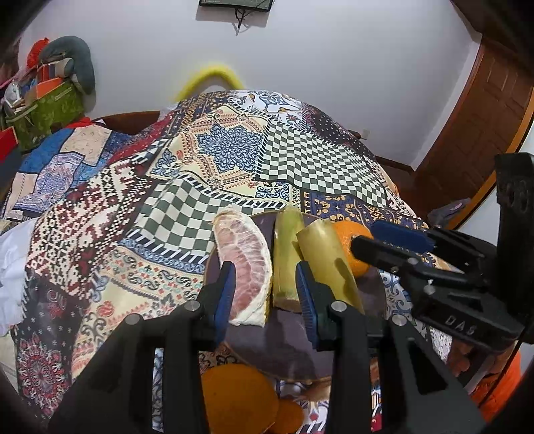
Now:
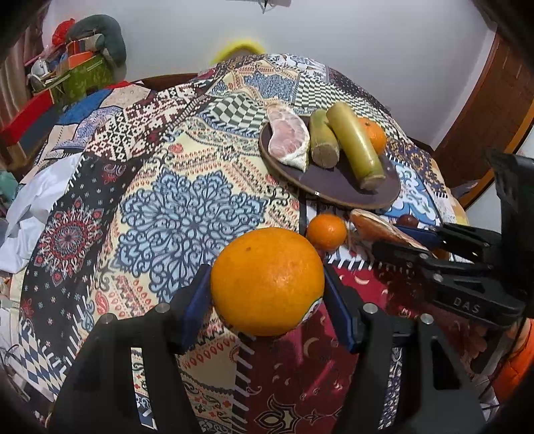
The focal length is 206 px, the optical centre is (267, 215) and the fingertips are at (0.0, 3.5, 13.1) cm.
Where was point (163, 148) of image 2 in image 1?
[91, 312]
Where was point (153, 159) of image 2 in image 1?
[84, 328]
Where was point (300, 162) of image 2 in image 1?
[257, 320]
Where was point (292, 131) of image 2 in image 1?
[247, 269]
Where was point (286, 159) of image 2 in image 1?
[238, 320]
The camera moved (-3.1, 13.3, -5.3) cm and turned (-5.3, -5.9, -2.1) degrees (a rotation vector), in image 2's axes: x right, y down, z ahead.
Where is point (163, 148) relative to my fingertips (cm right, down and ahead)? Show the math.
In image 1: (91, 312)
Lens distortion: too large to triangulate
Depth by eye ~ 18.3 cm
Right of the camera ~ -10.7 cm
Down from the camera ~ -6.8 cm
From the fingertips = (right, down, depth) - fingertips = (-10.7, -6.8, 18.3) - (0.0, 3.5, 13.1) = (-10.7, -10.3, 5.2) cm
Is that point where the fingertips would close? no
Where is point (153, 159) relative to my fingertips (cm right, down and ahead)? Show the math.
In image 1: (84, 328)
Lens distortion: too large to triangulate
Depth by eye ~ 17.4 cm
Right of the camera ~ -11.2 cm
Down from the camera ~ -5.5 cm
From the fingertips = (right, down, depth) - fingertips = (-11.2, -5.5, 17.4) - (0.0, 3.5, 13.1) = (-11.2, -9.0, 4.3) cm
Is that point where the fingertips would close? no
